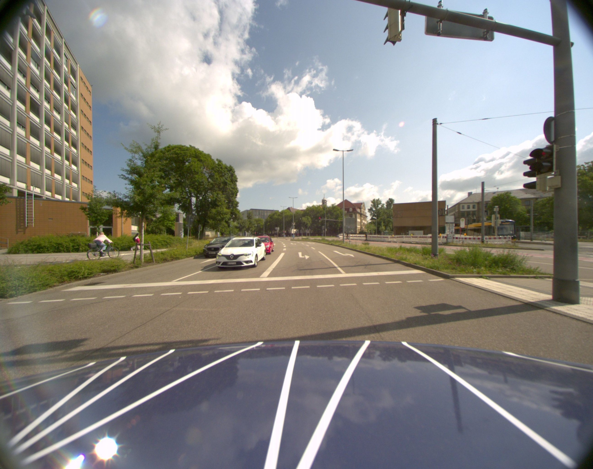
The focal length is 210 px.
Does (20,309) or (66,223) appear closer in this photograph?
(20,309)

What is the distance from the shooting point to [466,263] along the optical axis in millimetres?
7745

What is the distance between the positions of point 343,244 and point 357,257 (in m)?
11.1

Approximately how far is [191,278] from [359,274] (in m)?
6.74

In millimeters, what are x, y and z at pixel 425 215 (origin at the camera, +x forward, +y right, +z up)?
(40283, 24822, 4193)

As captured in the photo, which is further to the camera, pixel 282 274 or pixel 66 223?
pixel 66 223

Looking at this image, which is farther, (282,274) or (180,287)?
(282,274)

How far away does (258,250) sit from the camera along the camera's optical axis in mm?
10924

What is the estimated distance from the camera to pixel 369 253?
48.3 feet

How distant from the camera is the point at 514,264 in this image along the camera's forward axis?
7668mm

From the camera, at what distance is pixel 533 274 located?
7.39 meters

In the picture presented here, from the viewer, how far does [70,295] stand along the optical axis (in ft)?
20.8

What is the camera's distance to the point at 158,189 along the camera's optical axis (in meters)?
10.6

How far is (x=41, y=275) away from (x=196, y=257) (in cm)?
911

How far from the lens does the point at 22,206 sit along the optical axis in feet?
68.0

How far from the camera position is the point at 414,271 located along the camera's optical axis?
8395 millimetres

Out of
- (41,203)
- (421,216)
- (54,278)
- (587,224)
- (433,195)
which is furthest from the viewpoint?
(587,224)

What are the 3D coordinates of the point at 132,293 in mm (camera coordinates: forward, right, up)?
(6300, -5011, -1726)

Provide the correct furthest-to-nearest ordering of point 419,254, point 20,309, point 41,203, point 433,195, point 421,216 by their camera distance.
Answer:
point 421,216
point 41,203
point 419,254
point 433,195
point 20,309

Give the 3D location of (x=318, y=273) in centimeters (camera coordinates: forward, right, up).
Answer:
(879, 90, -152)

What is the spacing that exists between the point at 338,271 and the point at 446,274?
12.4 ft

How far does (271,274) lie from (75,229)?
27431mm

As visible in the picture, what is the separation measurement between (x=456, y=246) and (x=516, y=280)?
61.3 ft
